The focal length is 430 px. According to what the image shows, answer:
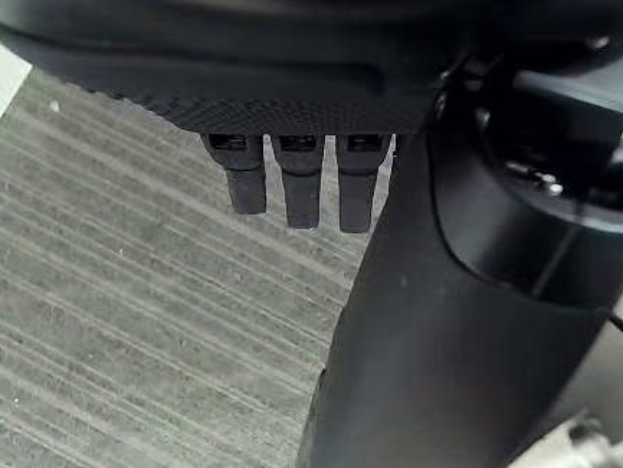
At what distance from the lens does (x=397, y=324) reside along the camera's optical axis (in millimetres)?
67

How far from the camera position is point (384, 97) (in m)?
0.07

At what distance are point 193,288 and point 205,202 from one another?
0.11 m

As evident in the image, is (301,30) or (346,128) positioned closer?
(301,30)

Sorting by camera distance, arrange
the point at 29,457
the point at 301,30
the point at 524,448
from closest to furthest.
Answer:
the point at 301,30 < the point at 524,448 < the point at 29,457

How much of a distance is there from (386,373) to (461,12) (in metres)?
0.05

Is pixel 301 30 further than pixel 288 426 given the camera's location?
No

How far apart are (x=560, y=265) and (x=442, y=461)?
0.04 m

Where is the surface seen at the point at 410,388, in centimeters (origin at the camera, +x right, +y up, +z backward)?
(1.6, -2.4, -6.9)

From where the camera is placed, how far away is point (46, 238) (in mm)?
547

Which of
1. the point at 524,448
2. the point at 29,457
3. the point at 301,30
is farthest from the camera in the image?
the point at 29,457

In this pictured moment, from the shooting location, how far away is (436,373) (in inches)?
2.59

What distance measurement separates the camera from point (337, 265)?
21.45 inches

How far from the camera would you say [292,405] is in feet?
1.74

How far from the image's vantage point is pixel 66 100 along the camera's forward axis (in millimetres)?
566

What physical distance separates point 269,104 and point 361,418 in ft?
0.19

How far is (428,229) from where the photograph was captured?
0.199 ft

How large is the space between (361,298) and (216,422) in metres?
0.51

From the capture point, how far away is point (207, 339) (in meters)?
0.54

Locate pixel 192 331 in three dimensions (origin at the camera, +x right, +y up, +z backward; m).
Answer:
(-0.141, -0.115, -0.536)

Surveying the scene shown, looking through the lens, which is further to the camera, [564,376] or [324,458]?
[324,458]

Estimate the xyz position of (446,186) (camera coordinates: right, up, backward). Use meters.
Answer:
(0.018, 0.006, -0.057)

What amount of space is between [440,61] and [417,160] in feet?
0.04
